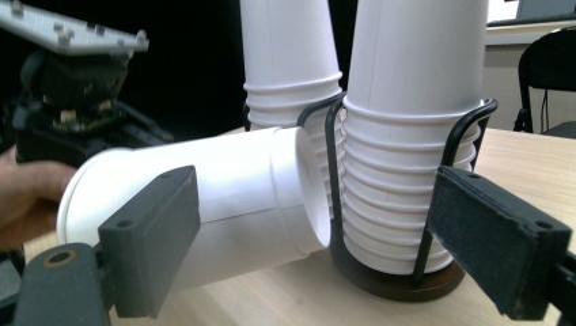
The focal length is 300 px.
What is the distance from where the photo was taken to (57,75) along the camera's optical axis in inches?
6.59

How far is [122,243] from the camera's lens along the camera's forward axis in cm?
6.1

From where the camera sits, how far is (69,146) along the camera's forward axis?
0.169 m

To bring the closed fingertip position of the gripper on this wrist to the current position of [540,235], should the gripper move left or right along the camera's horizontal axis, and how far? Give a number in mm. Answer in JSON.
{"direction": "right", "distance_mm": 42}

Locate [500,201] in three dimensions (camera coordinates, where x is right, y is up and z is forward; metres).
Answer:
(0.052, -0.010, 0.071)

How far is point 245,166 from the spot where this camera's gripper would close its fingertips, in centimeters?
2.7

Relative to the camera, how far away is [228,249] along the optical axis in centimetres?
12.1

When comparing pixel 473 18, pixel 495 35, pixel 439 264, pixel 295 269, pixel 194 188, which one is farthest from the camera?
pixel 495 35

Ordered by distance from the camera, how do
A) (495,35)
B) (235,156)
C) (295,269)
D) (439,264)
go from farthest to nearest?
(495,35) > (295,269) > (439,264) > (235,156)

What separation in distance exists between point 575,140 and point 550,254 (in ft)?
1.606

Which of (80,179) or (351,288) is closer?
(80,179)

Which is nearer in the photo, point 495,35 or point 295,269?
point 295,269

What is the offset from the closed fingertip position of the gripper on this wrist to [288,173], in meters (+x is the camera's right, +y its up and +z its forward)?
(-0.008, 0.002, 0.004)

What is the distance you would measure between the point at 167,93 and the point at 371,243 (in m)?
1.013

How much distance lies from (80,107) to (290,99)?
0.464 feet

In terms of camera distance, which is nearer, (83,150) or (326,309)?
(83,150)

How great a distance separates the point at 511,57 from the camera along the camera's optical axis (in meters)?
1.252

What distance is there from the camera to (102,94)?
198 mm

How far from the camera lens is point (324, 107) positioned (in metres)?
0.235

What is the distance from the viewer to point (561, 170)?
339 millimetres

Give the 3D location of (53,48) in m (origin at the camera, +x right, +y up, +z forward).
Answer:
(-0.126, 0.062, 0.158)

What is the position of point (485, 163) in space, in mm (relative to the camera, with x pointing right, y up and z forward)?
(253, -1, 374)

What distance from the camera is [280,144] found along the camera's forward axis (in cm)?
12.3

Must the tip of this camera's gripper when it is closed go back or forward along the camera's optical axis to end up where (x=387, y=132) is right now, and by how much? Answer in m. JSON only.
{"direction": "forward", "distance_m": 0.061}

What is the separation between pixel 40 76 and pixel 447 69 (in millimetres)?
226

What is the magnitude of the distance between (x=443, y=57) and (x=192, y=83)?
0.997 meters

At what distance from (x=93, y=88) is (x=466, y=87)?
22.5 centimetres
